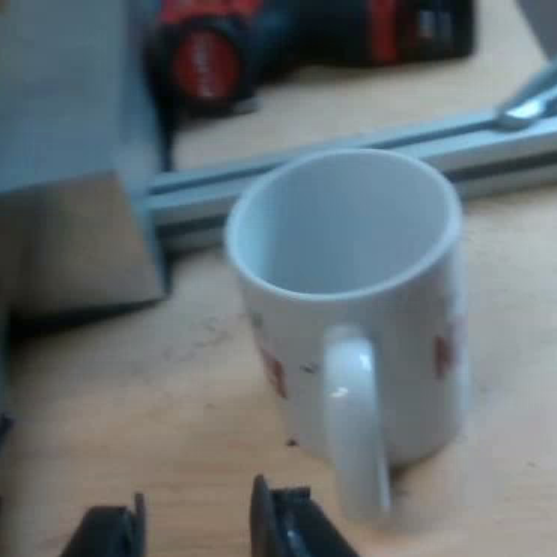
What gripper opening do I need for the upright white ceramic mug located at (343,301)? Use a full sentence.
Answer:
The breadth of the upright white ceramic mug located at (343,301) is about 75mm.
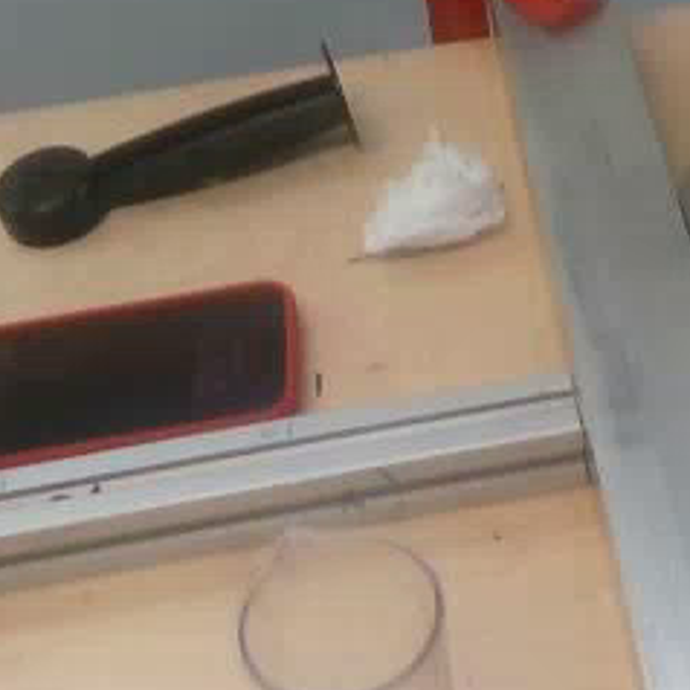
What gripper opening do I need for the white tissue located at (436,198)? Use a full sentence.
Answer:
The breadth of the white tissue located at (436,198) is about 51mm.
